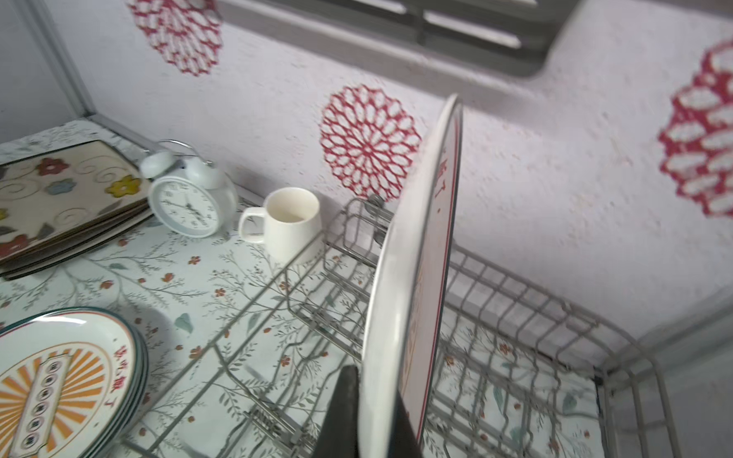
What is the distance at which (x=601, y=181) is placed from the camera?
0.306m

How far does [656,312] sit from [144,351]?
0.633m

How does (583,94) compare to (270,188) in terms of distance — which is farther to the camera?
(270,188)

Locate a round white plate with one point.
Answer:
(411,263)

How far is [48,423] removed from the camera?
0.270 metres

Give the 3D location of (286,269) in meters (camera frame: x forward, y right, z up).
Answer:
(0.422, -0.121, -0.057)

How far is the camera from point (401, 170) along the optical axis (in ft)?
1.352

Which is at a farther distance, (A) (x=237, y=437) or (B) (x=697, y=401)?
(B) (x=697, y=401)

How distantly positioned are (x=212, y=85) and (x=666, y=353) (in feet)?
2.492

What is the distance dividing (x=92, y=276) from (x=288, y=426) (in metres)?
0.342

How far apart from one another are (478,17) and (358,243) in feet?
1.232

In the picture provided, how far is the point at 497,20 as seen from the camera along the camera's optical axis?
6.55 inches

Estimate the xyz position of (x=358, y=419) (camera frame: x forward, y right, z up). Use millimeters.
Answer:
(64, -2, -41)

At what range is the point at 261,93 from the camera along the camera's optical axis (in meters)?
0.445

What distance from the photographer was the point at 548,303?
41.0cm

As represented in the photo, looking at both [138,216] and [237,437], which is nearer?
[237,437]

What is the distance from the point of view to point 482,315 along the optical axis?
0.451m

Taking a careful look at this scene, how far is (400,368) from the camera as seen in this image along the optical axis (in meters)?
0.062
